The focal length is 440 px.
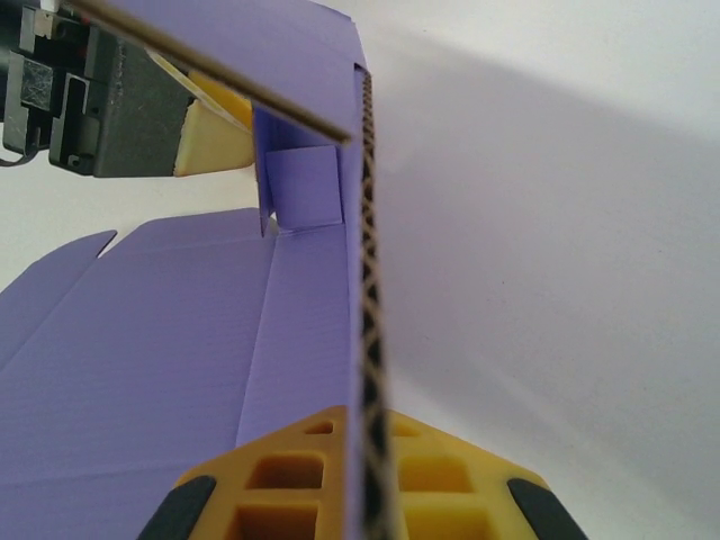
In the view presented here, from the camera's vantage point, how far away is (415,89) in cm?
27.4

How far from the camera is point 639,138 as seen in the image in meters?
0.216

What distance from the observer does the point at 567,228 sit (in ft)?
0.693

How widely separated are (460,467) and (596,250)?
167 millimetres

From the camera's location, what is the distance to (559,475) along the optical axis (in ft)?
0.574

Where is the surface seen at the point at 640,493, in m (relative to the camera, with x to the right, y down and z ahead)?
(0.105, 0.085, 0.165)

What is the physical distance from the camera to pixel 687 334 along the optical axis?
7.05 inches

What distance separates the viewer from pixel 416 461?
72mm

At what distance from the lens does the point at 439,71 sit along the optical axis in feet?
0.897

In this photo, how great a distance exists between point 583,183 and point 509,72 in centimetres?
8.6

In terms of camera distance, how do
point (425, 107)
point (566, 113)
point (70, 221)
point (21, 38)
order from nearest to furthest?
1. point (21, 38)
2. point (566, 113)
3. point (425, 107)
4. point (70, 221)

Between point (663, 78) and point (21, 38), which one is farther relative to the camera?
point (663, 78)

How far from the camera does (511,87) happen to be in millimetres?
252

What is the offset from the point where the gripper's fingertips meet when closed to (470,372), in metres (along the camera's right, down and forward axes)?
(0.049, 0.012, 0.107)

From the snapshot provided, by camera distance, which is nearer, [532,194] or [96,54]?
[96,54]

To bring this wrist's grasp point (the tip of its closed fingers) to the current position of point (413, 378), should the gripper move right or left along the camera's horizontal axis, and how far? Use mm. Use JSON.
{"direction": "right", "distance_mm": 23}

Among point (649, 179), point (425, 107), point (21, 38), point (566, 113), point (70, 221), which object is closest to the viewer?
point (21, 38)

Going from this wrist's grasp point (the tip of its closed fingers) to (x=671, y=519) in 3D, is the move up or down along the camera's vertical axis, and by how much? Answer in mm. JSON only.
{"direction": "down", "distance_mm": 56}

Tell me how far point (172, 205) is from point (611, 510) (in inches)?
11.75

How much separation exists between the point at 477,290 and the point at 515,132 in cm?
9.4

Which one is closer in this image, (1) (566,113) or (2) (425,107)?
(1) (566,113)

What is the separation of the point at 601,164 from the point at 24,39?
263 millimetres

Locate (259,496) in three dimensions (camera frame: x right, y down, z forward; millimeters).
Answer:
(-14, 32, 61)

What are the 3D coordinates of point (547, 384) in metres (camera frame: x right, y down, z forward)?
(0.080, 0.050, 0.189)

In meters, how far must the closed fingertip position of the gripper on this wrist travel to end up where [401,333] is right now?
0.125

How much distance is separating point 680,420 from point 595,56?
0.191 m

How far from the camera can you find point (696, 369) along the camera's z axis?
174 mm
